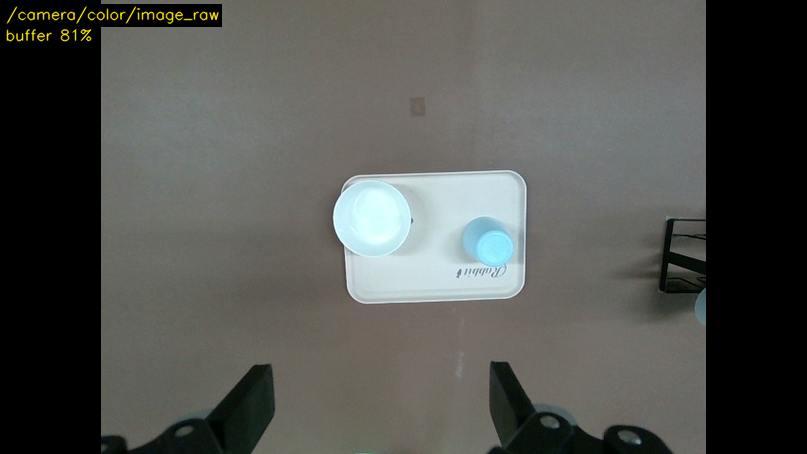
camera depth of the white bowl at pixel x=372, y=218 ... 59.7 cm
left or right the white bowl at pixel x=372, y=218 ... left
